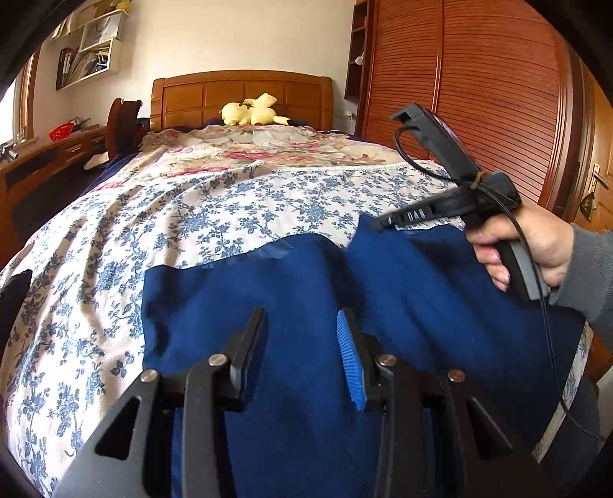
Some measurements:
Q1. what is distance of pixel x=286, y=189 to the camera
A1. From the lens, pixel x=286, y=189 is about 0.542 m away.

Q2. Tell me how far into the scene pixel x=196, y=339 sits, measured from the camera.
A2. Measured from the camera, pixel x=196, y=339 is 0.166 m away.

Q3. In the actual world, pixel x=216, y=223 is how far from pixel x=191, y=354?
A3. Straight-line distance, pixel x=216, y=223 to pixel x=191, y=354: 0.270 m.

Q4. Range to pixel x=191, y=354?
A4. The camera sees pixel x=191, y=354 at a depth of 0.151 m.

